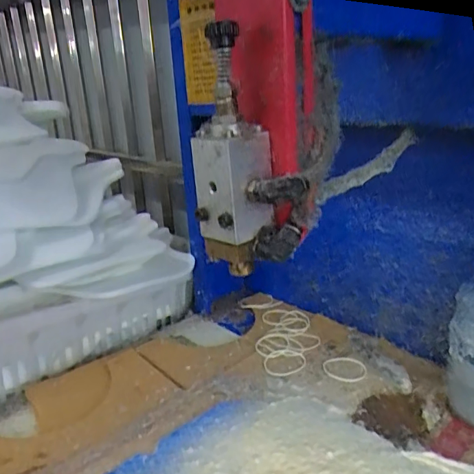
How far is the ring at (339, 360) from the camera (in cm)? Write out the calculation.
Endpoints: (322, 368), (367, 371)
Actual span ≈ 5.6 cm
Apparent span = √((367 − 322)² + (371 − 368)²) = 45 px
Focal length ≈ 470 px
Distance from the camera = focal length × actual span ÷ apparent span = 470 × 5.6 ÷ 45 = 58.5 cm
